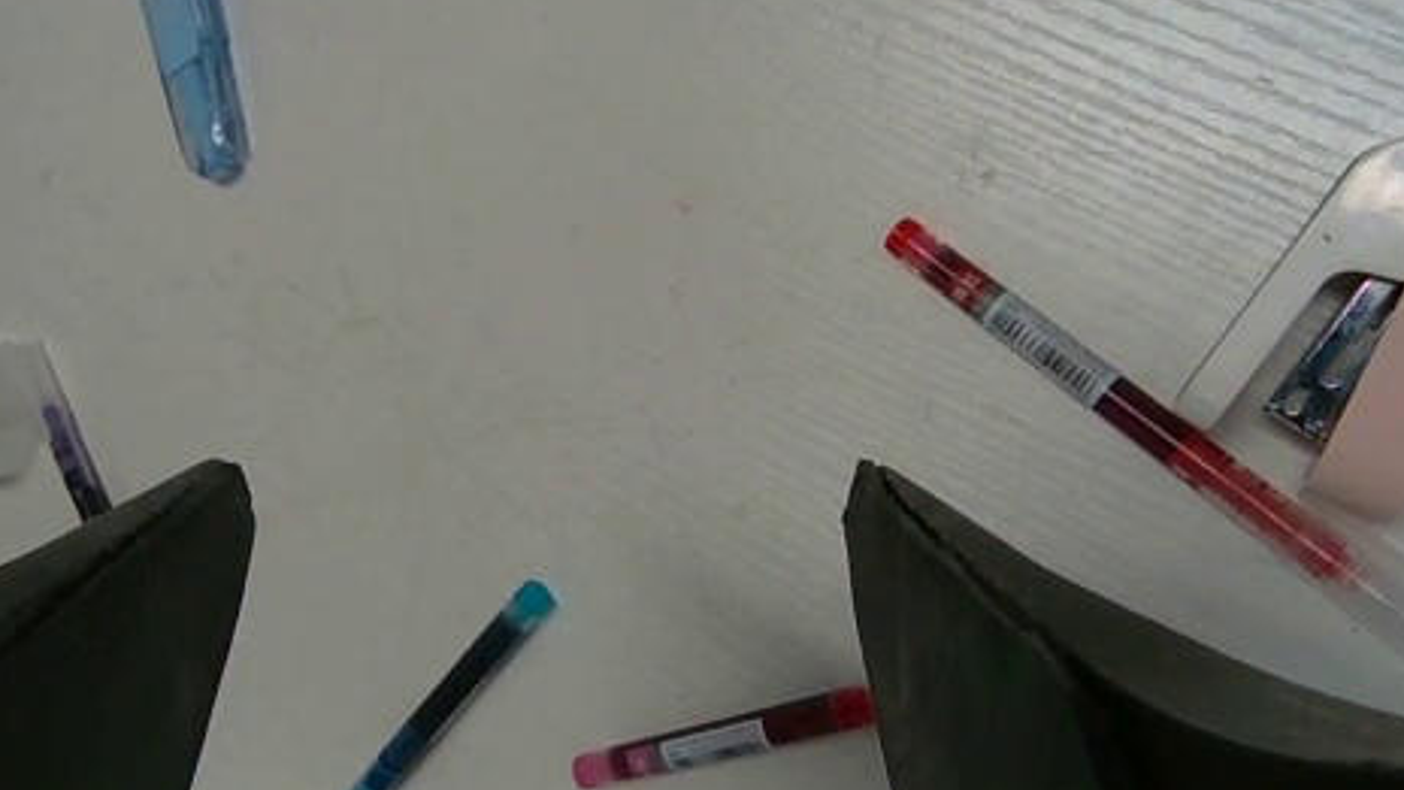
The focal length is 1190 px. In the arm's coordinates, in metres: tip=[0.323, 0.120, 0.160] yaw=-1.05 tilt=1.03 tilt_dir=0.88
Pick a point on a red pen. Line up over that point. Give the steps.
Red pen: at (1166, 437)
Going straight down, the gripper lands at: (893, 459)
Error right in the image ≈ 0.059 m
Error up in the image ≈ 0.006 m
Image right, in the arm's axes = (cos(yaw), sin(yaw)) = (cos(-1.05), sin(-1.05)) = (0.498, -0.867)
Image up, in the arm's axes = (-sin(yaw), cos(yaw)) = (0.867, 0.498)
Move = error right × image right + error up × image up = 0.059 × (0.498, -0.867) + 0.006 × (0.867, 0.498) = (0.035, -0.048) m
New position = tip + move = (0.323, 0.120) + (0.035, -0.048) = (0.358, 0.072) m
Length of the move = √(0.035² + (-0.048)²) = 0.059 m
Lined up to begin with (within 0.02 m)? 0.059 ≥ 0.02, so no
